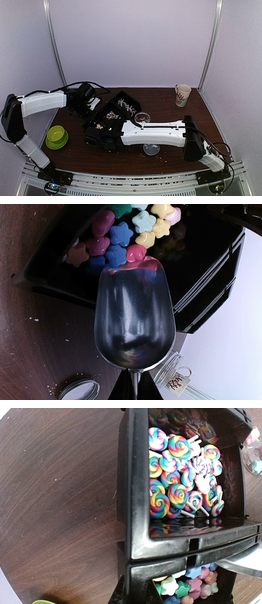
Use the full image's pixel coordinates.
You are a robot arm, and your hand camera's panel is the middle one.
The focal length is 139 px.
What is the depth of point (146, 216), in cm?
11.2
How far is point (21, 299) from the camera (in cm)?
10.0
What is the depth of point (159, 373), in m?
0.205
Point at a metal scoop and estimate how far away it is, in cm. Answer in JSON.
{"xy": [133, 314], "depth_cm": 10.4}
